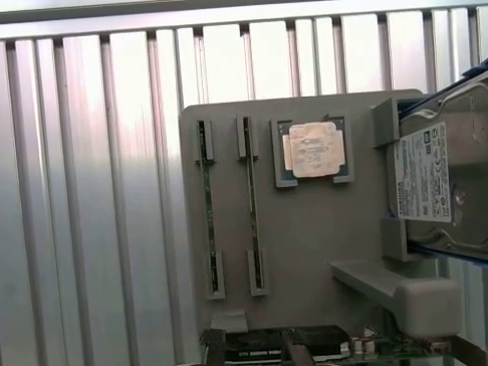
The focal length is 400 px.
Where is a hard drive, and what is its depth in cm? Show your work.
Position in the image: (469, 186)
Edge pixels: (466, 80), (474, 258)
Span in pixels = √((474 - 466)² + (258 - 80)²) = 178 px
Physical span ≈ 10.2 cm
Depth = focal length × physical span / span in pixels = 400 × 10.2 / 178 = 22.9 cm
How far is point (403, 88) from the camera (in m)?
0.341
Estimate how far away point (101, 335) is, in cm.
34.3
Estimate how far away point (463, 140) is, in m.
0.223
